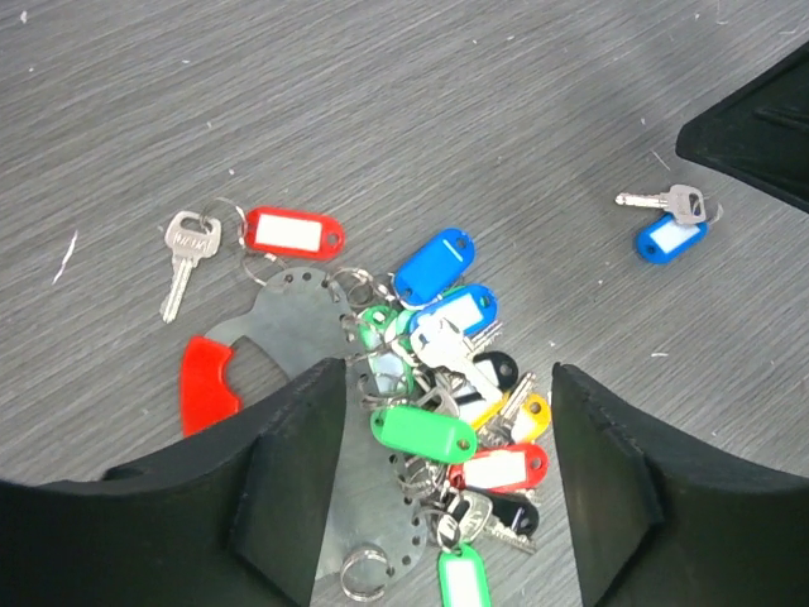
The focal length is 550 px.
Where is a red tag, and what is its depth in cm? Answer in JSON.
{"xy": [301, 234], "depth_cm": 26.5}
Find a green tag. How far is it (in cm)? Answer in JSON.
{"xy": [413, 430], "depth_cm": 24.4}
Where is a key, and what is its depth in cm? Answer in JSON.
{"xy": [681, 201], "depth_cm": 31.1}
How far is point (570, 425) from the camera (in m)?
0.12
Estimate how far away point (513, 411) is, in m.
0.27
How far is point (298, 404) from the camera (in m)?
0.11
